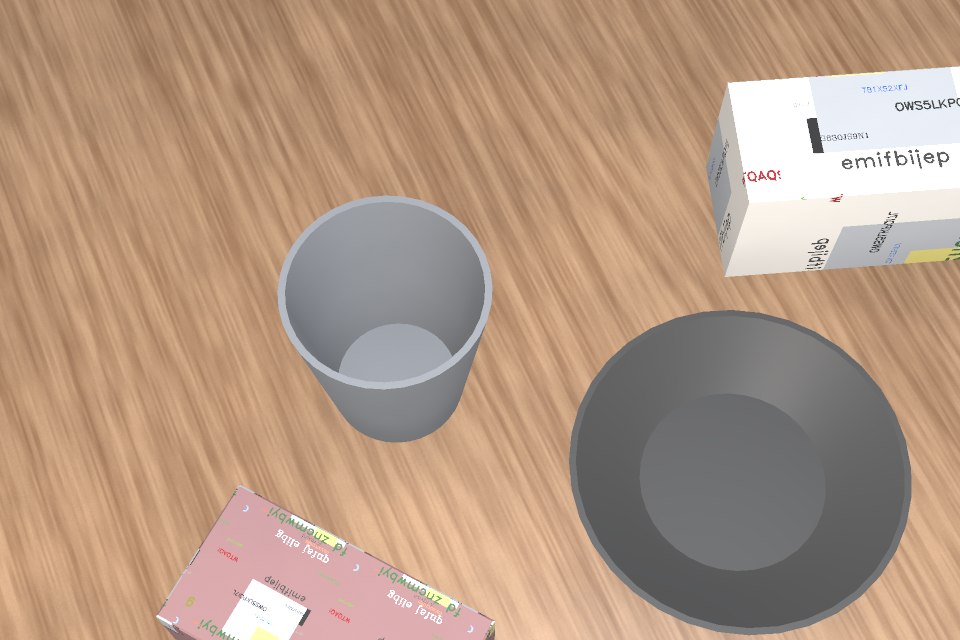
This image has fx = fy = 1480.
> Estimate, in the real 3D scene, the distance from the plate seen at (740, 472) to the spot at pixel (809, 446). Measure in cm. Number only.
3.4
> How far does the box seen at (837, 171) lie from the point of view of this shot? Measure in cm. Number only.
64.7
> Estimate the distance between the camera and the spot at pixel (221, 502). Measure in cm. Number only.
66.3
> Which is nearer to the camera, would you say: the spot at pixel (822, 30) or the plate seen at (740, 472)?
plate seen at (740, 472)
